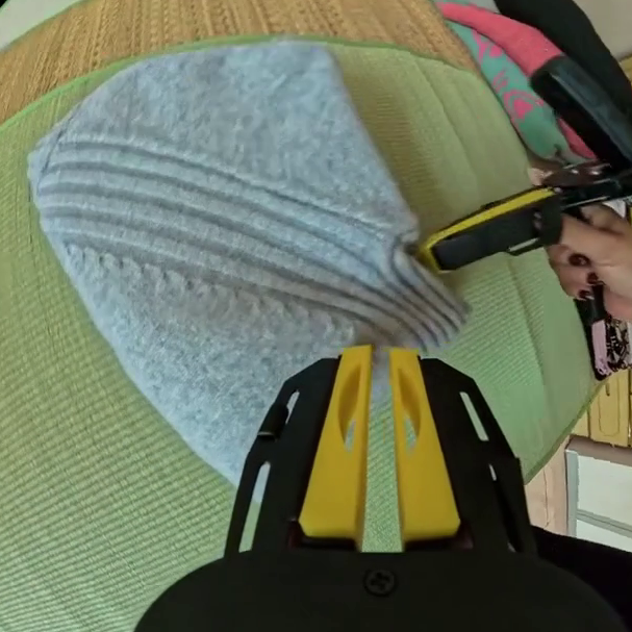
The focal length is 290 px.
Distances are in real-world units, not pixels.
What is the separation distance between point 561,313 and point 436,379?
13.82 inches

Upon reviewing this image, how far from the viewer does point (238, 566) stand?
0.150ft

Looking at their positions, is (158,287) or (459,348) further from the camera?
(459,348)

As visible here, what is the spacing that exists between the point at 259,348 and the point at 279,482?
0.257 feet

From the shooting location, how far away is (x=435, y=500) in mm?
57

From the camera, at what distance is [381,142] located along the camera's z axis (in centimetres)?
23.7

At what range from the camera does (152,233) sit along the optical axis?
132 mm

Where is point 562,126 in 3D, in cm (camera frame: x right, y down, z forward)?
(31.3, -28.5, 26.5)

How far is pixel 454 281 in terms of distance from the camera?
23.8 centimetres

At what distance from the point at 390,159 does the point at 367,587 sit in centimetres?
27.9

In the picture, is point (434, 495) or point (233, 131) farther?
point (233, 131)

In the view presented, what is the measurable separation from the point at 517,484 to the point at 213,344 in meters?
0.131

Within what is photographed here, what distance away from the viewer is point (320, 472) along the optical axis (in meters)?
0.071

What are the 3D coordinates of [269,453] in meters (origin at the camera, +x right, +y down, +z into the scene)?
(-0.015, 0.039, 0.079)

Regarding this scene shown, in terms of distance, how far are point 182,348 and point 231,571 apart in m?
0.106

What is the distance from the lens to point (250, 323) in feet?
0.457

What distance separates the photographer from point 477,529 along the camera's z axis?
4.8cm

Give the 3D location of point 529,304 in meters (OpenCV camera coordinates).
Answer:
(0.239, -0.021, 0.276)

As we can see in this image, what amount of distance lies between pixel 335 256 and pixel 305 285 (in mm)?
23

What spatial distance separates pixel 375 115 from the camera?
241mm

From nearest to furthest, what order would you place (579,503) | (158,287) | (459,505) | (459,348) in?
(459,505) → (158,287) → (459,348) → (579,503)

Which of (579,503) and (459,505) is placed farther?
(579,503)

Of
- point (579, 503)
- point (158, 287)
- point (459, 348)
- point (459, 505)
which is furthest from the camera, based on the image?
point (579, 503)
